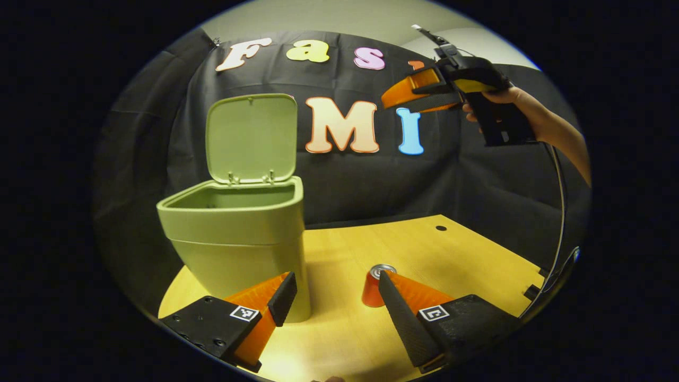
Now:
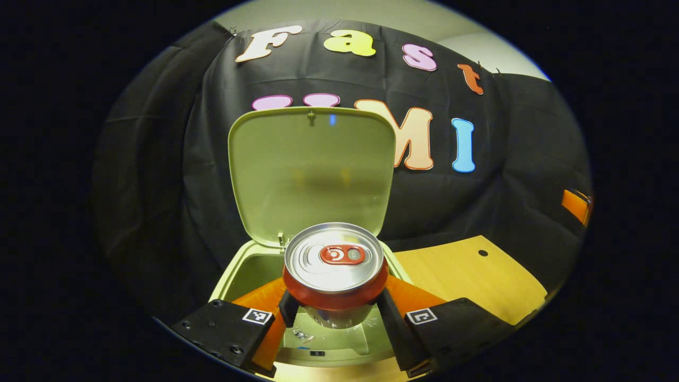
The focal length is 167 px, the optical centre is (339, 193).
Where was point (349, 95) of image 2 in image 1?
[303, 95]
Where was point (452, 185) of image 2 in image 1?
[401, 166]
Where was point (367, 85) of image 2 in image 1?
[319, 86]
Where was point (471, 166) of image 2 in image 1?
[419, 149]
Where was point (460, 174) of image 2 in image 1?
[408, 156]
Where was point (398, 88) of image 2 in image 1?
[346, 86]
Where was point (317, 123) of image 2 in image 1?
[253, 105]
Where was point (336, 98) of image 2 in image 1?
hidden
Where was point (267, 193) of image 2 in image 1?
[224, 144]
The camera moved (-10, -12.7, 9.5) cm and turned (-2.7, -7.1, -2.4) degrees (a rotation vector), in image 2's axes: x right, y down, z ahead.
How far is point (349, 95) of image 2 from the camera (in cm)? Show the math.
Same point in image 1: (303, 95)
Lens distortion: too large to triangulate
Depth ≈ 48.6 cm
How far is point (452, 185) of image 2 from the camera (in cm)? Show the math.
Same point in image 1: (401, 166)
Lens distortion: too large to triangulate
Depth ≈ 62.8 cm
